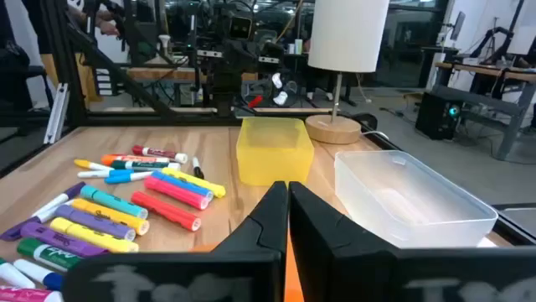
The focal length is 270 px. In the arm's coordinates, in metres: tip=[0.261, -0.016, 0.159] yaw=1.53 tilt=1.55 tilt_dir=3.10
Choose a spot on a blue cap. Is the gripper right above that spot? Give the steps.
Blue cap: at (53, 281)
Where the gripper would land: below the image
Error right in the image ~ -0.212 m
Error up in the image ~ 0.100 m
Image right, in the arm's axes = (cos(yaw), sin(yaw)) = (cos(1.53), sin(1.53)) = (0.041, 0.999)
Image up, in the arm's axes = (-sin(yaw), cos(yaw)) = (-0.999, 0.041)
Move = error right * image right + error up * image up = -0.212 * (0.041, 0.999) + 0.100 * (-0.999, 0.041) = (-0.109, -0.208) m
Goal = tip + move = (0.261, -0.016) + (-0.109, -0.208) = (0.152, -0.224) m
Length of the move = sqrt((-0.109)**2 + (-0.208)**2) = 0.235 m
Lined up (within 0.02 m)? 0.235 >= 0.02, so no
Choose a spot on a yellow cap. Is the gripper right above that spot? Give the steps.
Yellow cap: at (60, 225)
Where the gripper would land: below the image
Error right in the image ~ -0.253 m
Error up in the image ~ 0.172 m
Image right, in the arm's axes = (cos(yaw), sin(yaw)) = (cos(1.53), sin(1.53)) = (0.041, 0.999)
Image up, in the arm's axes = (-sin(yaw), cos(yaw)) = (-0.999, 0.041)
Move = error right * image right + error up * image up = -0.253 * (0.041, 0.999) + 0.172 * (-0.999, 0.041) = (-0.182, -0.246) m
Goal = tip + move = (0.261, -0.016) + (-0.182, -0.246) = (0.079, -0.262) m
Length of the move = sqrt((-0.182)**2 + (-0.246)**2) = 0.306 m
Lined up (within 0.02 m)? 0.306 >= 0.02, so no
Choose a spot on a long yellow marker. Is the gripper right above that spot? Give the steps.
Long yellow marker: at (219, 189)
Where the gripper would land: below the image
Error right in the image ~ -0.081 m
Error up in the image ~ 0.270 m
Image right, in the arm's axes = (cos(yaw), sin(yaw)) = (cos(1.53), sin(1.53)) = (0.041, 0.999)
Image up, in the arm's axes = (-sin(yaw), cos(yaw)) = (-0.999, 0.041)
Move = error right * image right + error up * image up = -0.081 * (0.041, 0.999) + 0.270 * (-0.999, 0.041) = (-0.273, -0.070) m
Goal = tip + move = (0.261, -0.016) + (-0.273, -0.070) = (-0.012, -0.086) m
Length of the move = sqrt((-0.273)**2 + (-0.070)**2) = 0.282 m
Lined up (within 0.02 m)? 0.282 >= 0.02, so no
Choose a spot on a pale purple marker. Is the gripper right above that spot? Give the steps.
Pale purple marker: at (95, 222)
Where the gripper would land: below the image
Error right in the image ~ -0.217 m
Error up in the image ~ 0.180 m
Image right, in the arm's axes = (cos(yaw), sin(yaw)) = (cos(1.53), sin(1.53)) = (0.041, 0.999)
Image up, in the arm's axes = (-sin(yaw), cos(yaw)) = (-0.999, 0.041)
Move = error right * image right + error up * image up = -0.217 * (0.041, 0.999) + 0.180 * (-0.999, 0.041) = (-0.189, -0.209) m
Goal = tip + move = (0.261, -0.016) + (-0.189, -0.209) = (0.072, -0.225) m
Length of the move = sqrt((-0.189)**2 + (-0.209)**2) = 0.282 m
Lined up (within 0.02 m)? 0.282 >= 0.02, so no
